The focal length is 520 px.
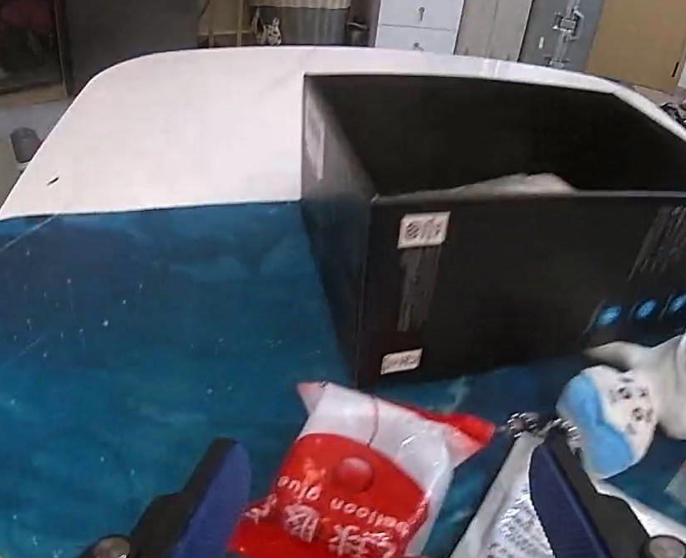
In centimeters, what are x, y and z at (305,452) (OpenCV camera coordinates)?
(-1.0, 4.4, 12.6)

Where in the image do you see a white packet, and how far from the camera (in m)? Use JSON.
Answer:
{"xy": [503, 543], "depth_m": 0.120}

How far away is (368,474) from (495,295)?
0.064 meters

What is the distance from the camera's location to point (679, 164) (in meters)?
0.190

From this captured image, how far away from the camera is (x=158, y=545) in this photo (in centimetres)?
7.2

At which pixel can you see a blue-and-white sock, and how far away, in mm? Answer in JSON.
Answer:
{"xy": [612, 426], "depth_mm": 134}

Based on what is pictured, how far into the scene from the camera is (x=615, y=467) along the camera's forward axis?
132 millimetres

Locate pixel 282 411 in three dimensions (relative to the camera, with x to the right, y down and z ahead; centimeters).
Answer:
(-2.0, 4.3, 16.4)

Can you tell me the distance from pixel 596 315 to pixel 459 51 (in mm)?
1977

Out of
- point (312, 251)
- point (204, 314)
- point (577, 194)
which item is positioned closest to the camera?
point (577, 194)

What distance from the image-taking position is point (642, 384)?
146 millimetres

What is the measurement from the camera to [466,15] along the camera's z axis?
1.764m

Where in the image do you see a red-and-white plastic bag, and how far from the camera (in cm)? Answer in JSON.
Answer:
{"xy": [361, 493], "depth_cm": 11.8}

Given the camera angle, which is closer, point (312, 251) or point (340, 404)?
point (340, 404)

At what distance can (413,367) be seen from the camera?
0.533 feet

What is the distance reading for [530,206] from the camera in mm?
127

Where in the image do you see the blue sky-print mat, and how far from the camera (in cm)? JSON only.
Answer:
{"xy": [77, 342], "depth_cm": 17.7}

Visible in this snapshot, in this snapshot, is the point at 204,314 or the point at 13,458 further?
the point at 204,314

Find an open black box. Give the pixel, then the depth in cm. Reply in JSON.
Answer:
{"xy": [520, 258], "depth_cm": 13.8}

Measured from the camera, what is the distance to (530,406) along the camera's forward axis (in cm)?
17.0

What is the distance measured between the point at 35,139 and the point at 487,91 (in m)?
1.543

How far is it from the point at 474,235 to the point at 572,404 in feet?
0.205
